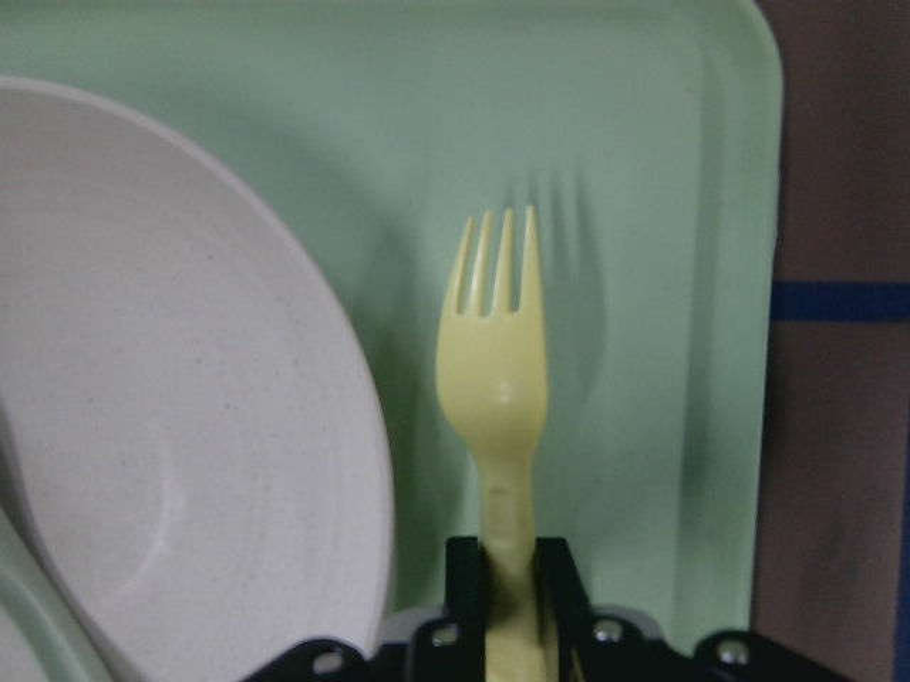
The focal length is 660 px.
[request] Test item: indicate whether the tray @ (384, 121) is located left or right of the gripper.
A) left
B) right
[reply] A
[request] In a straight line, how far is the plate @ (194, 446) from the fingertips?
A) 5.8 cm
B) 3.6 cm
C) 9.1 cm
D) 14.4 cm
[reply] C
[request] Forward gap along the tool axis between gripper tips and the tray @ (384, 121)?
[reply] 2.5 cm
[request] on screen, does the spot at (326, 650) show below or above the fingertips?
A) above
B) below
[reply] B
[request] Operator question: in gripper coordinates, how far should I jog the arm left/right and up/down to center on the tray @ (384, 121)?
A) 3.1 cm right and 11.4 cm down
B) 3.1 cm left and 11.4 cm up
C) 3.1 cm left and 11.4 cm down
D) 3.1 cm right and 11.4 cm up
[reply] B
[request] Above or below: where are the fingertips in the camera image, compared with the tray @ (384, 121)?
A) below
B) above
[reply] A
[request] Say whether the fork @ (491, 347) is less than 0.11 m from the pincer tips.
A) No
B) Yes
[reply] B
